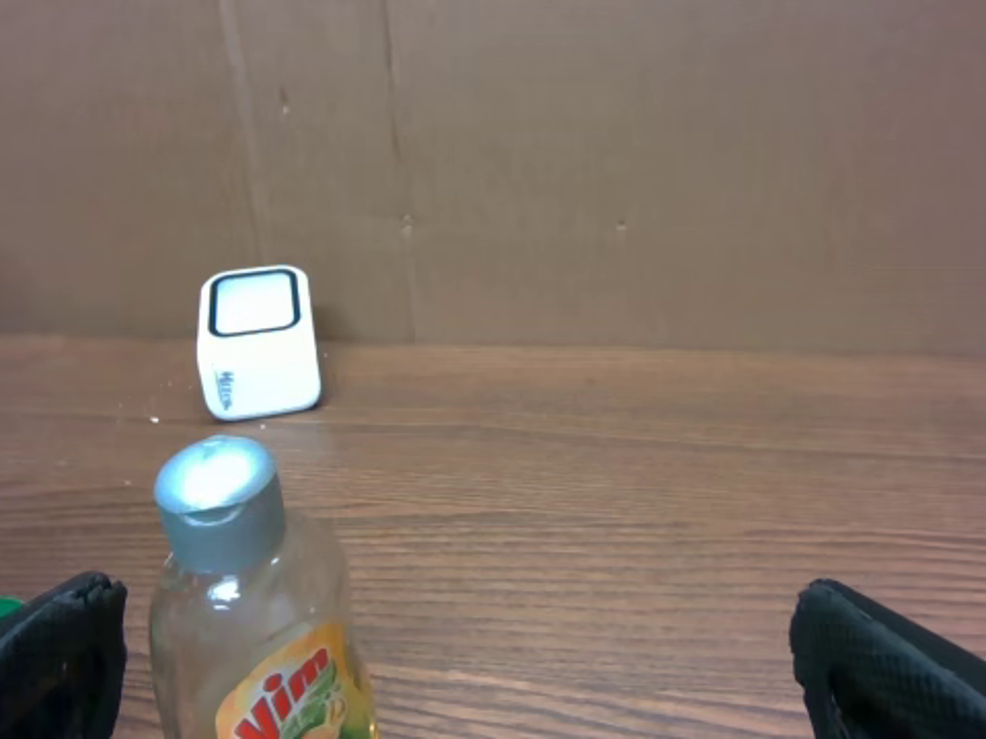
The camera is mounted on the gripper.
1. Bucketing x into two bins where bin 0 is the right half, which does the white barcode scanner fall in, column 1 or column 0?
Column 1.
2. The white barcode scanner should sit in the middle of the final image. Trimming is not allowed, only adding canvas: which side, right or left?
Left.
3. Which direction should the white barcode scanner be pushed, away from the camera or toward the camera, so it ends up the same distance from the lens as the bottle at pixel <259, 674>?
Toward the camera.
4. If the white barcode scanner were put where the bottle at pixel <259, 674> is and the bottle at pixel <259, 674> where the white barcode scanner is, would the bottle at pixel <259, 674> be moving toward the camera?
No.
